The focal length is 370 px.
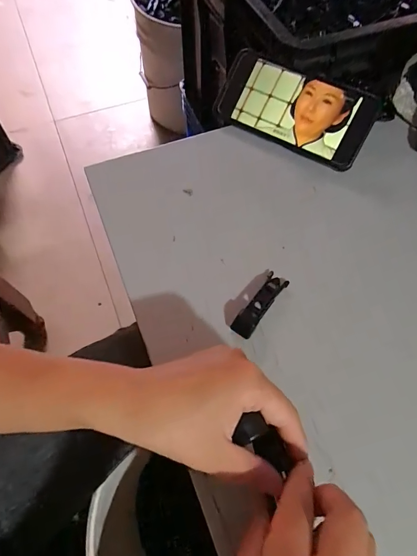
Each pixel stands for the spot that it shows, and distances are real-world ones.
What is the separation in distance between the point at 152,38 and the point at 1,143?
0.56 m

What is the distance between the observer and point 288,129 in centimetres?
39.9

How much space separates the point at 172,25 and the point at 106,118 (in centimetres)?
47.3

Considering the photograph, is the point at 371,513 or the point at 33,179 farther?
the point at 33,179

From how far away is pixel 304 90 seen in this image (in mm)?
391

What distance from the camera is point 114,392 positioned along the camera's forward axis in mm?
217

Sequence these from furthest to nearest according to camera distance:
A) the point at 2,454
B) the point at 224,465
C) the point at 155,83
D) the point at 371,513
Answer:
1. the point at 155,83
2. the point at 2,454
3. the point at 371,513
4. the point at 224,465

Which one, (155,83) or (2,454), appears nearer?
(2,454)

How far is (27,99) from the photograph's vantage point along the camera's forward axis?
4.732 ft

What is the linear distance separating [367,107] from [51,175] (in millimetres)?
1016

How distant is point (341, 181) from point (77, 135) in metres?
1.17

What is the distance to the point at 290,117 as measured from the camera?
1.298ft

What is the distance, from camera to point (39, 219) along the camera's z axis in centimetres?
106.9

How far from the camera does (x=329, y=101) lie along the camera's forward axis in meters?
0.38

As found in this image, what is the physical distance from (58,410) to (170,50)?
0.99 m

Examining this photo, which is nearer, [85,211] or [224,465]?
[224,465]

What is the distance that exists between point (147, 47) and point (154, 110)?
0.664 ft

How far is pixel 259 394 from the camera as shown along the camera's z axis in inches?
8.48

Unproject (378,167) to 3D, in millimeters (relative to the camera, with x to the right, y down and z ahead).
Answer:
(182, -118, 389)

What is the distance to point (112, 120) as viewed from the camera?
127.9 centimetres

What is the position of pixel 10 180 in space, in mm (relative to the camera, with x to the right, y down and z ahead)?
(-597, -294, 1117)

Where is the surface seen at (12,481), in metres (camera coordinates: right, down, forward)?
(-0.190, 0.197, 0.363)

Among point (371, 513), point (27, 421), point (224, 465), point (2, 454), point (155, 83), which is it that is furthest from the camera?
point (155, 83)
